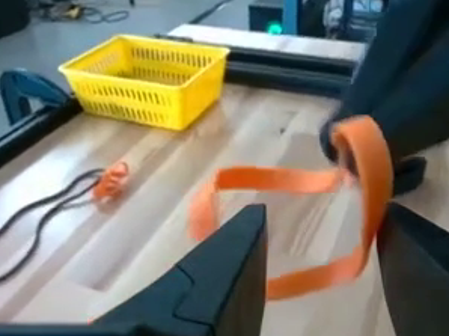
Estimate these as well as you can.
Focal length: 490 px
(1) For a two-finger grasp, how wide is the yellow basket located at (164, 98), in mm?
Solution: Something like 169 mm.
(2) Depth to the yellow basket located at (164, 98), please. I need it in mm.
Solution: Looks like 483 mm.
